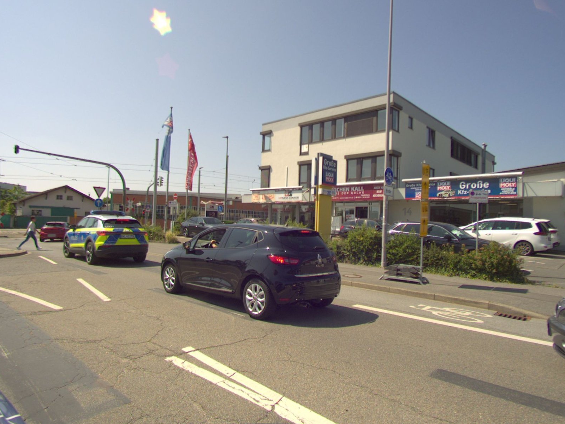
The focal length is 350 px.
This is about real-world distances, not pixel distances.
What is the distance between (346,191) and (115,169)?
64.0ft

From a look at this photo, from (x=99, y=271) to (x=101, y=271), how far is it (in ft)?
0.28

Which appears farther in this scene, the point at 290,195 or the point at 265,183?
the point at 265,183

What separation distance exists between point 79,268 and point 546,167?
76.0 ft

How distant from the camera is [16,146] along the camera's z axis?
24864 mm

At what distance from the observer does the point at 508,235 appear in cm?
1686

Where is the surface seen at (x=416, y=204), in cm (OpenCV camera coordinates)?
(924, -52, 2496)

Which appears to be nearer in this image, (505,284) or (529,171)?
(505,284)

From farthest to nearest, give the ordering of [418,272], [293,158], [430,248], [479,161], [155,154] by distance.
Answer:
[479,161], [293,158], [155,154], [430,248], [418,272]

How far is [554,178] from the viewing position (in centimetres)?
2002

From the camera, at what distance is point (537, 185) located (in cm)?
1925

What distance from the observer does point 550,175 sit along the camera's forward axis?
66.1 feet

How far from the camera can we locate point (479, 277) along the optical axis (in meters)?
10.0

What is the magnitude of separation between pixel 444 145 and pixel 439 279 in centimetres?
2804

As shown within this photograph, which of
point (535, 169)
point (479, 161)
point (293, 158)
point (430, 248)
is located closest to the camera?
point (430, 248)

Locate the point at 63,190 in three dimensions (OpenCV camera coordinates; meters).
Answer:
(-39.90, -3.70, 62.08)

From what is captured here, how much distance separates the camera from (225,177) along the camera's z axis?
31.6 meters

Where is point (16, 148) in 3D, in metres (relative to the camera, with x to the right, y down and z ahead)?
(-19.56, -4.55, 24.91)

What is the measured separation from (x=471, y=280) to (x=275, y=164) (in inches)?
1019

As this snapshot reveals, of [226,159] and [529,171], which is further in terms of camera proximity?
[226,159]

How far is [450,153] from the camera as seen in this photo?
35745 millimetres

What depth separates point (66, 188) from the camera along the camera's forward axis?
61589 millimetres

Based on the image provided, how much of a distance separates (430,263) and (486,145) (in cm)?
4011
